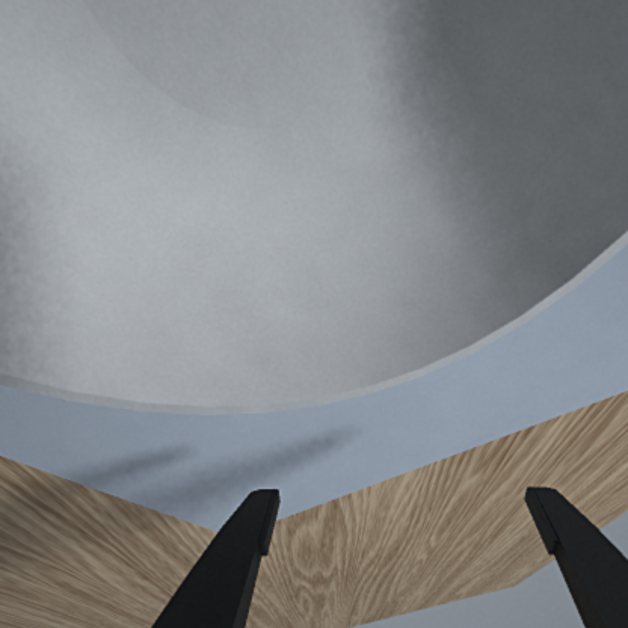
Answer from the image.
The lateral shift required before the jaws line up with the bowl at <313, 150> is 0.024 m left.
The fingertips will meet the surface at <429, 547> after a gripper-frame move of 0.052 m right, 0.249 m down and 0.172 m forward.
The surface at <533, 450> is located 0.169 m from the end effector's fingertips.
